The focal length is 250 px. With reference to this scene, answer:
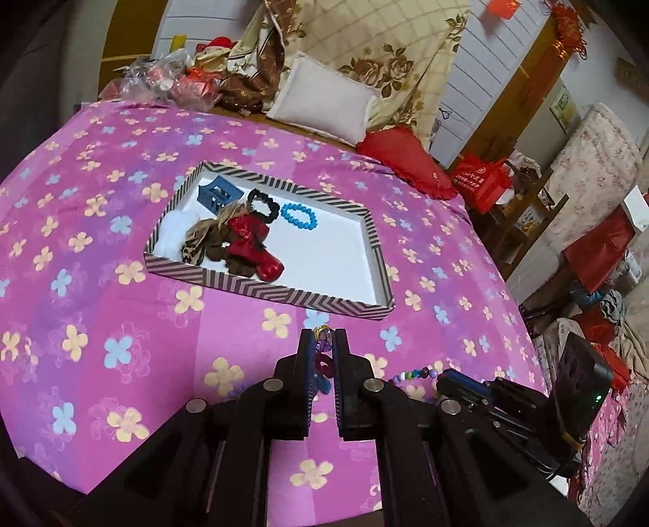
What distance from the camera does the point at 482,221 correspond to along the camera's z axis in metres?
1.206

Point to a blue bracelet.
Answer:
[299, 216]

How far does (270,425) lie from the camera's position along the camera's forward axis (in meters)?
0.067

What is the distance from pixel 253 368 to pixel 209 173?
339 mm

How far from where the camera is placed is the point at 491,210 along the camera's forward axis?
3.768 feet

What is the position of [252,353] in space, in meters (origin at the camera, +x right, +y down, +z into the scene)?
(-0.080, 0.089, 0.256)

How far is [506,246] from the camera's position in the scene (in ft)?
4.018

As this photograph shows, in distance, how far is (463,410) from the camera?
2.41 inches

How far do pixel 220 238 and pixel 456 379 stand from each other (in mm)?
309

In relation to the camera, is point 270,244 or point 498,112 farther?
point 498,112

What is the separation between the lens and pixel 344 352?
10.2 centimetres

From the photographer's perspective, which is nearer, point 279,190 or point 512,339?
point 279,190

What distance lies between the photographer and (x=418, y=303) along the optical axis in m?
0.421

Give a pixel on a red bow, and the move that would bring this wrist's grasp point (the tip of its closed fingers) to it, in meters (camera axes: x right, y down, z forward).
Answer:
(254,247), offset (-0.088, -0.066, 0.171)

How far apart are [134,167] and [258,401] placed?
1.640ft

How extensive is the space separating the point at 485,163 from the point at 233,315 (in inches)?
61.61

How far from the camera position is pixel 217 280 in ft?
0.879

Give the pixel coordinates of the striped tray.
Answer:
[292, 294]

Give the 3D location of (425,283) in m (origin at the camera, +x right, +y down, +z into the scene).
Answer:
(0.201, 0.022, 0.470)

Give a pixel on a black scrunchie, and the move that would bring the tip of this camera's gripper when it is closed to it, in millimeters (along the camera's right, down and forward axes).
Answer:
(264, 204), offset (-105, -154, 284)

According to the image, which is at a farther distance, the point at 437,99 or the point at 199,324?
the point at 437,99
